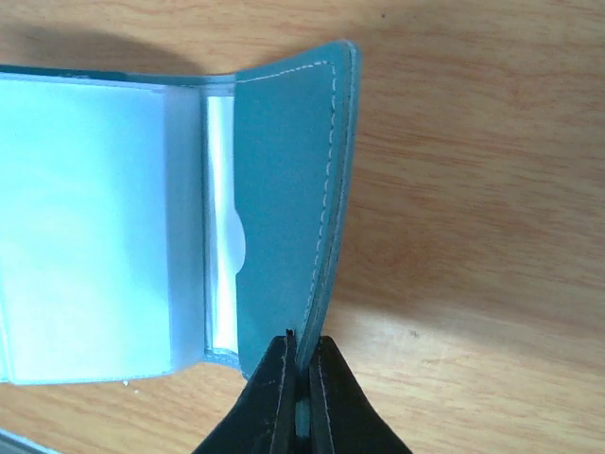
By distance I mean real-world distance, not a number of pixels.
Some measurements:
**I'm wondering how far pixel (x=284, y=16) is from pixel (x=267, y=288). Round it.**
The Euclidean distance from pixel (x=267, y=288) to pixel (x=284, y=16) measures 8 cm.

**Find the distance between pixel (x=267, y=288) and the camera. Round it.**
Pixel (x=267, y=288) lies at roughly 11 cm from the camera.

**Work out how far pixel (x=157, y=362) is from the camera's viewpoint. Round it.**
The range from the camera to pixel (x=157, y=362) is 12 cm.

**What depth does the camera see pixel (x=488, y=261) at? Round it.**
The camera is separated from pixel (x=488, y=261) by 11 cm.

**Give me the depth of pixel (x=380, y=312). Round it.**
The depth of pixel (x=380, y=312) is 12 cm.

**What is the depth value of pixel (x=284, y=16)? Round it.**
Pixel (x=284, y=16) appears at a camera distance of 11 cm.

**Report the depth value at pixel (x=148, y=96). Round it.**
Judging by eye, pixel (x=148, y=96) is 11 cm from the camera.

